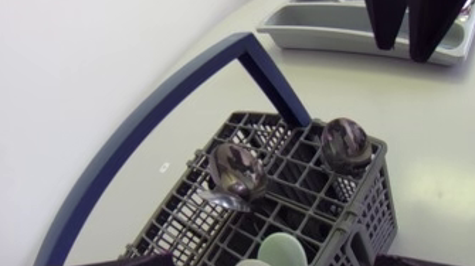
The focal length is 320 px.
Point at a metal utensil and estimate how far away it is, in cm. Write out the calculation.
Location: (345, 139)
Endpoints: (347, 119), (347, 174)
Apparent size = 174 - 119 = 55 px
True size: about 3.5 cm
Distance from the camera = focal length * true size / apparent size = 320 * 3.5 / 55 = 20.4 cm
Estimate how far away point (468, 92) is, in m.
0.332
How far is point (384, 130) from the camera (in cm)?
35.3
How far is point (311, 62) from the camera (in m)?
0.493
